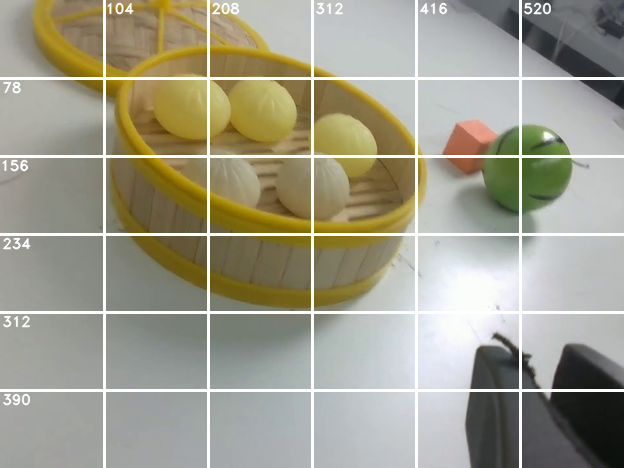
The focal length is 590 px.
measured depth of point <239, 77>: 48.8 cm
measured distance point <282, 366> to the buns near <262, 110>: 20.1 cm
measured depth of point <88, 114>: 46.5 cm
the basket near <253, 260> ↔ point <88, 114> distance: 21.1 cm
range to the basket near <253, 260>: 35.3 cm
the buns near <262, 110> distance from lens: 44.7 cm
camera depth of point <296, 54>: 67.9 cm
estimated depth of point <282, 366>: 34.6 cm
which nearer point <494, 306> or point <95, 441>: Point <95, 441>
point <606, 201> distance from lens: 65.0 cm
